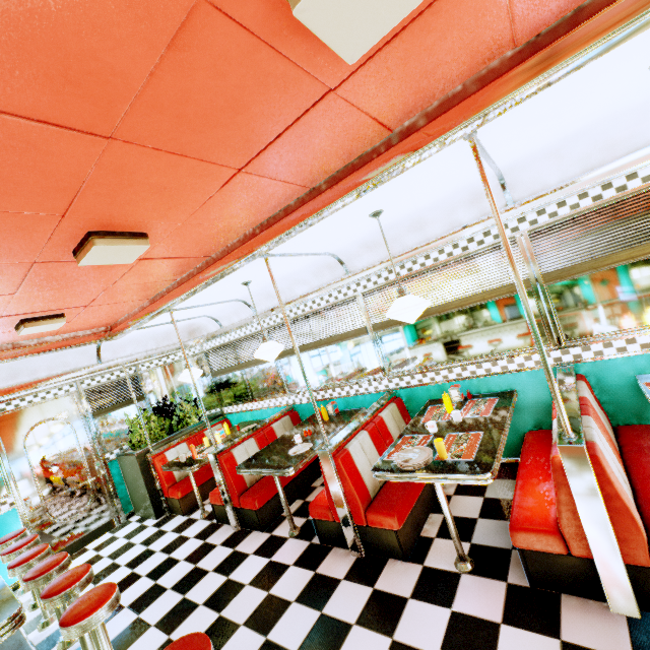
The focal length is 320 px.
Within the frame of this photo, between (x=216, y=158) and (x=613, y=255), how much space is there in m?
3.39

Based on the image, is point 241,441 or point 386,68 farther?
point 241,441

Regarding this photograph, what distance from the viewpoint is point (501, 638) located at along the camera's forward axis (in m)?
2.08

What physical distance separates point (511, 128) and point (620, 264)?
1747mm

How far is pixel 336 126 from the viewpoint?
170 cm

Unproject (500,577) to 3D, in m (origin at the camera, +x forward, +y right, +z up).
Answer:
(2.49, 1.34, -1.93)

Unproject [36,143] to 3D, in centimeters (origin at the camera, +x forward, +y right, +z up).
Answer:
(119, -106, 67)

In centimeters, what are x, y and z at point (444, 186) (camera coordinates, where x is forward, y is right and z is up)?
(296, 109, 126)

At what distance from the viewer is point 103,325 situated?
457cm

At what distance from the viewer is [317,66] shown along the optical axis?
4.15ft

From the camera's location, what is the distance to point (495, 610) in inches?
88.9

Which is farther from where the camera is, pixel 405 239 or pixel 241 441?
pixel 241 441

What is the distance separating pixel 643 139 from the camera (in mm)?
2623

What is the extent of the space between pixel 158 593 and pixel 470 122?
5.18 meters

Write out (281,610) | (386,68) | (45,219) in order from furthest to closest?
(281,610), (45,219), (386,68)

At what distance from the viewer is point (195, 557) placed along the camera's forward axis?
4.07 m

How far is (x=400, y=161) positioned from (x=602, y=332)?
2.71m

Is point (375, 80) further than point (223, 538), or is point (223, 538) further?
point (223, 538)

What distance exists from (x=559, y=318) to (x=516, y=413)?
115cm

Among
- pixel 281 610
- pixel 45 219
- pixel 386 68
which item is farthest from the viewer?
pixel 281 610

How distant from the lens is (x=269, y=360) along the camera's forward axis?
4227 millimetres

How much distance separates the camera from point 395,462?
286 centimetres

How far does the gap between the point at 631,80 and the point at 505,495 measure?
3.55m
